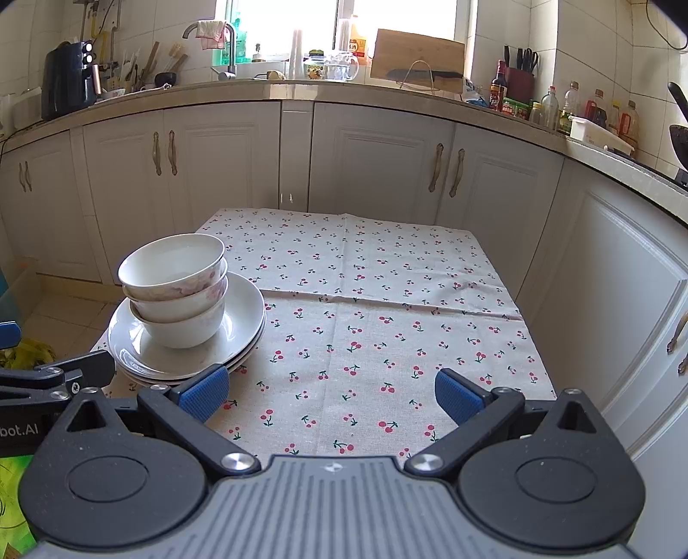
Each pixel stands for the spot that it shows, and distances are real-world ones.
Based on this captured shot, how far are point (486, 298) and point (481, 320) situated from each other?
6.4cm

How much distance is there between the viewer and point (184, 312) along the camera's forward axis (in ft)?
0.859

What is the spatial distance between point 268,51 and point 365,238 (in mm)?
1091

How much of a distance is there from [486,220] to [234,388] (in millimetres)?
861

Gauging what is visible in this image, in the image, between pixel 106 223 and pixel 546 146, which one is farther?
pixel 106 223

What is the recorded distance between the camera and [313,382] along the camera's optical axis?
1.019 ft

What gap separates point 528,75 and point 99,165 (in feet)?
5.393

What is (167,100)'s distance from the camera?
68.6cm

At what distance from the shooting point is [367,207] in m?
0.891

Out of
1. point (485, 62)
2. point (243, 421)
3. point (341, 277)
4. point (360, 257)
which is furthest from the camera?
point (485, 62)

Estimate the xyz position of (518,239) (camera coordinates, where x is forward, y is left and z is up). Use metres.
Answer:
(0.893, -0.590, 0.178)

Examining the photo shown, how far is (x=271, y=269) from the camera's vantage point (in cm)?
47.8

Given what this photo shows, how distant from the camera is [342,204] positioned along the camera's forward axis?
89.0 centimetres

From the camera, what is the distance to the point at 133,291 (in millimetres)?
239

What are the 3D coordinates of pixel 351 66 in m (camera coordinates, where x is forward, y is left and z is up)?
(0.707, -0.049, 0.618)

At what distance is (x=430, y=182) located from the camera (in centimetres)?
82.9

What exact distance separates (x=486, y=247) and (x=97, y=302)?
1.599 m

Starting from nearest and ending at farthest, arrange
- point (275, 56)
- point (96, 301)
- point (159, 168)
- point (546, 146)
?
point (546, 146) < point (159, 168) < point (275, 56) < point (96, 301)

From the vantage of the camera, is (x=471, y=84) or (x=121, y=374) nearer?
(x=121, y=374)

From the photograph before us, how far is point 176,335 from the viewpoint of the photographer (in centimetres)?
27.5

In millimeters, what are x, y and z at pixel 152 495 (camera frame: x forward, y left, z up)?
(39, 30, -33)

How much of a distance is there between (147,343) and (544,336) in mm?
1006

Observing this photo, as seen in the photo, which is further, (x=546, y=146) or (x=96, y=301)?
(x=96, y=301)
